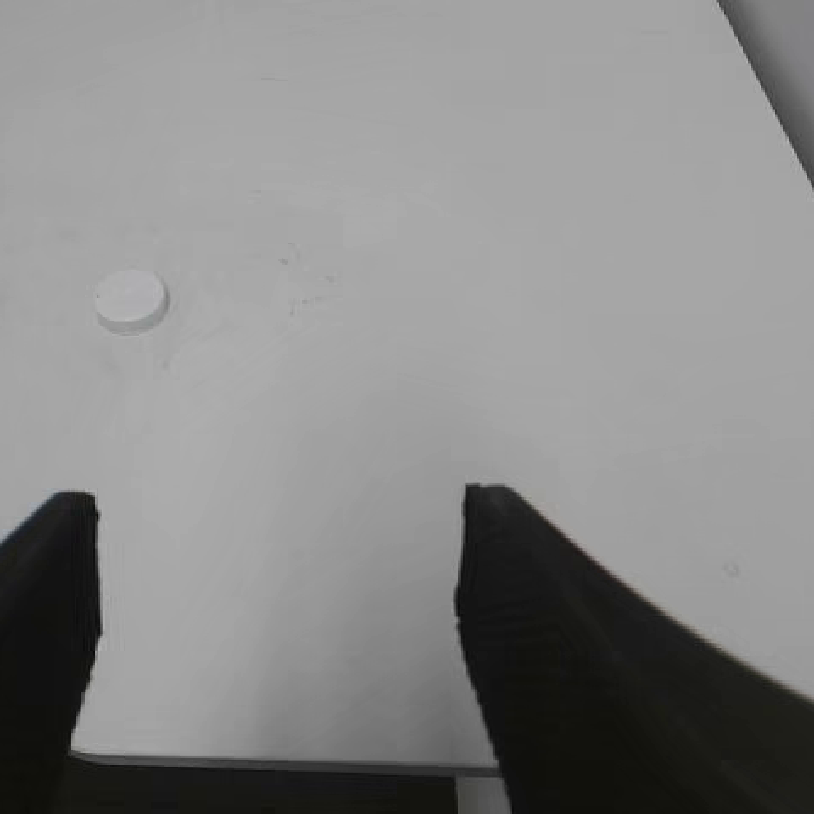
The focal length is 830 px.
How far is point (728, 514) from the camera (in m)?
0.387
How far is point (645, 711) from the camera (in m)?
0.068
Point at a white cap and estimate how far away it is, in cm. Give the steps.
Position in the image: (131, 297)
Endpoints: (95, 301), (168, 301)
Apparent span = 168 - 95 = 73 px
Actual span ≈ 4.0 cm
Depth = focal length × actual span / apparent span = 830 × 4.0 / 73 = 45.5 cm
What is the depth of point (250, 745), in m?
0.330
